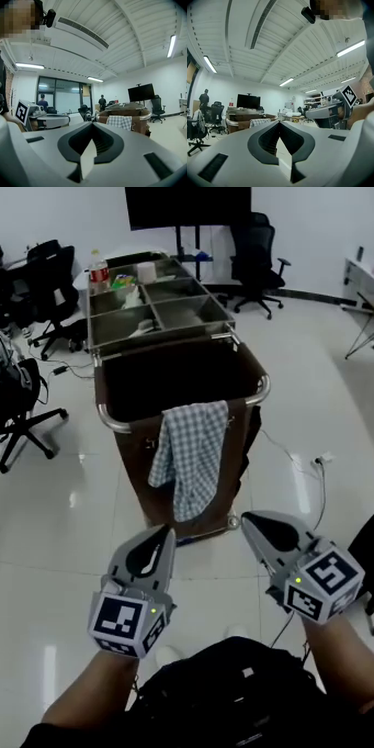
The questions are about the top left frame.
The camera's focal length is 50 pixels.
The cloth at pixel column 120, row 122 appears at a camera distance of 0.30 m.
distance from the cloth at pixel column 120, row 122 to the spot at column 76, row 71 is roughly 3.22 m
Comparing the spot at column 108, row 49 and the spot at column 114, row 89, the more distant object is the spot at column 114, row 89.
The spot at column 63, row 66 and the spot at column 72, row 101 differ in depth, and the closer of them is the spot at column 63, row 66.
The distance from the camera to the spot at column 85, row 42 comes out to 1.09 m.
